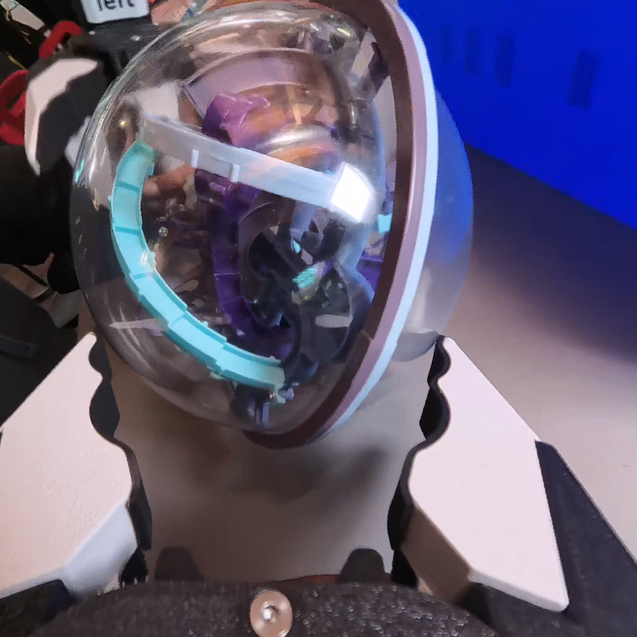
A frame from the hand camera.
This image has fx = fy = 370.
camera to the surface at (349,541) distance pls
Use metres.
0.157 m

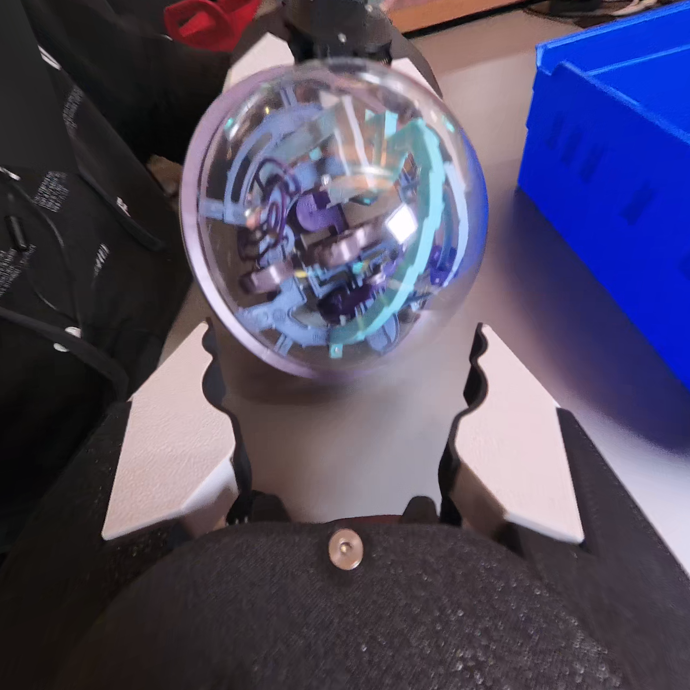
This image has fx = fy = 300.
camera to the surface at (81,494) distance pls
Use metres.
0.061 m

